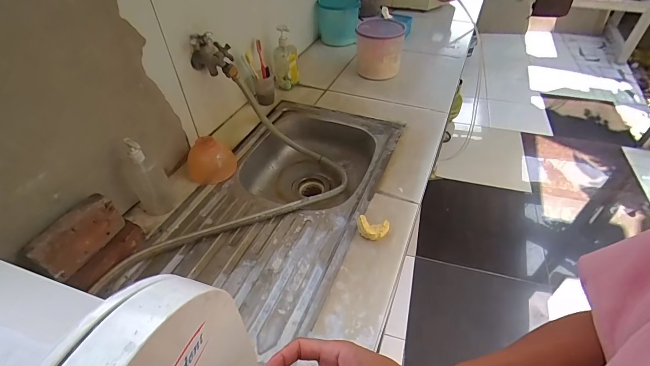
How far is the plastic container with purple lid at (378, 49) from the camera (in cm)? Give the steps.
Endpoints: (381, 17), (381, 80)
True size ≈ 22.0 cm
Size in pixels = 80 - 17 = 63 px
Focal length ≈ 340 px
Distance from the camera = focal length × true size / size in pixels = 340 × 22.0 / 63 = 118.7 cm
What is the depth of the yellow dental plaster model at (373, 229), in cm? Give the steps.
Endpoints: (357, 226), (390, 226)
True size ≈ 6.7 cm
Size in pixels = 390 - 357 = 33 px
Distance from the camera = focal length × true size / size in pixels = 340 × 6.7 / 33 = 69.0 cm
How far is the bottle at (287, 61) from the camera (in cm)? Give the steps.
Endpoints: (284, 25), (287, 90)
True size ≈ 21.3 cm
Size in pixels = √((287 - 284)² + (90 - 25)²) = 65 px
Distance from the camera = focal length × true size / size in pixels = 340 × 21.3 / 65 = 111.4 cm
